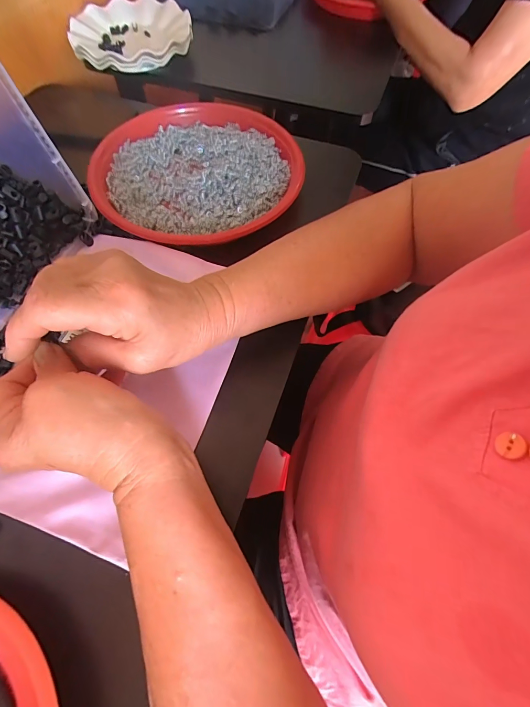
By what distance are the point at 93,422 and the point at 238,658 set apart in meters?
0.136

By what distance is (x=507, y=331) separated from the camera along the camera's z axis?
0.569 ft

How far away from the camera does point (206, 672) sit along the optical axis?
0.525 feet

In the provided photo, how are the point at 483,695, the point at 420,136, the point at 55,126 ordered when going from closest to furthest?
the point at 483,695 < the point at 55,126 < the point at 420,136

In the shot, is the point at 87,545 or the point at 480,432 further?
the point at 87,545

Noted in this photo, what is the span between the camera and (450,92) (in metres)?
0.548

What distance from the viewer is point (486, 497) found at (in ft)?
0.500

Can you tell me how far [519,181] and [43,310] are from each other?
0.941 ft

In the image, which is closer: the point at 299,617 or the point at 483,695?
the point at 483,695

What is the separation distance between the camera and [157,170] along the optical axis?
0.400m

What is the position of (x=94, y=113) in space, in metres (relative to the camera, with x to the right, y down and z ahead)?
(-0.277, -0.389, 0.529)

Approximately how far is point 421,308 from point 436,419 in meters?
0.086

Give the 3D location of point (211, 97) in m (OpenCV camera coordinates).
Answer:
(-0.086, -0.401, 0.516)

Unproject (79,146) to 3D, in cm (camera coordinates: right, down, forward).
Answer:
(-23.5, -26.2, 41.1)

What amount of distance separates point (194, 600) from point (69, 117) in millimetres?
683

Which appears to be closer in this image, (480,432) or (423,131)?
(480,432)

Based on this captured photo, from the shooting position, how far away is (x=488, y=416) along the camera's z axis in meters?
0.170

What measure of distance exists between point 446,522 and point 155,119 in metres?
0.507

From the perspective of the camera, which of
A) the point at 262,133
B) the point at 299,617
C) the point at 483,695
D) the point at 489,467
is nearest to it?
the point at 483,695

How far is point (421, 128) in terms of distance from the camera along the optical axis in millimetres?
721

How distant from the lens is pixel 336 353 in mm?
486

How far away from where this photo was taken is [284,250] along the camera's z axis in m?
0.275

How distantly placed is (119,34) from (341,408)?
66.6cm
